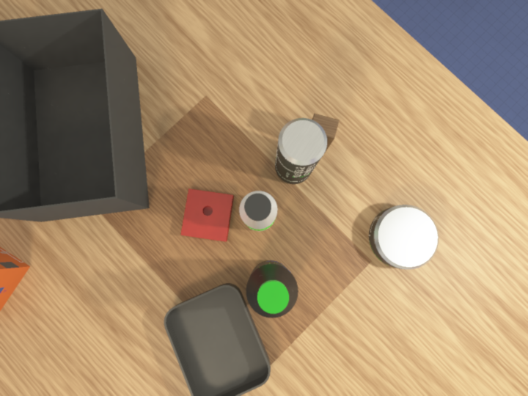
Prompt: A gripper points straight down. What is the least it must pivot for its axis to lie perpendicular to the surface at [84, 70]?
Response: approx. 0 degrees

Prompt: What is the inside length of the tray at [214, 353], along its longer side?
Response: approx. 12.9 centimetres

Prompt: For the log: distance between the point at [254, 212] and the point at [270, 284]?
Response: approx. 8.6 centimetres

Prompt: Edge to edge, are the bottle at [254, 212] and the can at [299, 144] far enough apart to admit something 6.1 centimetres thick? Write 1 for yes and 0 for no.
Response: 0

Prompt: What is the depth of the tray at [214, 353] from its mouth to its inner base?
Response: approx. 2.5 centimetres

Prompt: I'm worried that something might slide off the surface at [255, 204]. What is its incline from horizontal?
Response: approx. 0 degrees

